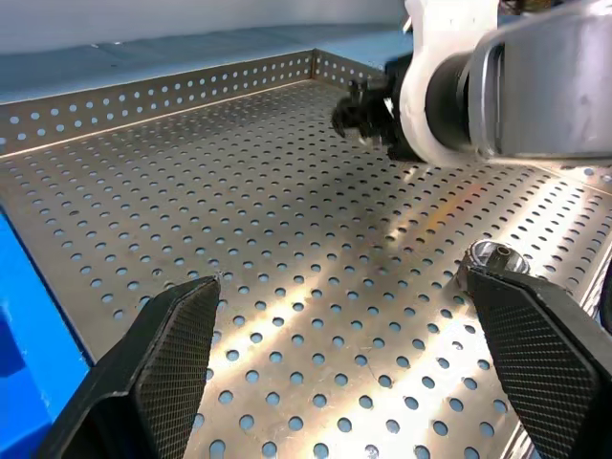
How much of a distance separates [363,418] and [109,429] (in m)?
0.146

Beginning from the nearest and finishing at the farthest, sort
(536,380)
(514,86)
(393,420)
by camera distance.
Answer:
(536,380), (514,86), (393,420)

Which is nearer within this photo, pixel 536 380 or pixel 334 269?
pixel 536 380

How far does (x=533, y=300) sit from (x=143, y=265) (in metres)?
0.223

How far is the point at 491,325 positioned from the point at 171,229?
227 mm

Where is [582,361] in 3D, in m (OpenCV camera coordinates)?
(0.046, 0.022, 0.062)

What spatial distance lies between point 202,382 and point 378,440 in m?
0.120

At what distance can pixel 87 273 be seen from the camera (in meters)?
0.232

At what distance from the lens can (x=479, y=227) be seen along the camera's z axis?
0.306 meters

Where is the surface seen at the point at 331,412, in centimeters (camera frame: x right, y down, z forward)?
(1.3, 8.8, 18.2)

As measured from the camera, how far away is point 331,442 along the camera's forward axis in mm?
171

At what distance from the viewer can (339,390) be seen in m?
0.191

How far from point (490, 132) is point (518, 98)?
0.057 feet

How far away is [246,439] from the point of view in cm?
16.9

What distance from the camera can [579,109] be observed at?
124 mm

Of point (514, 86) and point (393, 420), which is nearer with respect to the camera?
point (514, 86)

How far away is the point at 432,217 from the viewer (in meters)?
0.307

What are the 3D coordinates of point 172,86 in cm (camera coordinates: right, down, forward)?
(-14.8, -16.2, 41.6)

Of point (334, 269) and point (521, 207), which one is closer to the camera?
point (334, 269)

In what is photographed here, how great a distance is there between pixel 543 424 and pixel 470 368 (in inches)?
5.73

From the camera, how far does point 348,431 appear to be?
0.176 meters

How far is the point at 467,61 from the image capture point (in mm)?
171

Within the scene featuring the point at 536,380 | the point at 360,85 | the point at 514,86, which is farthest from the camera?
the point at 360,85
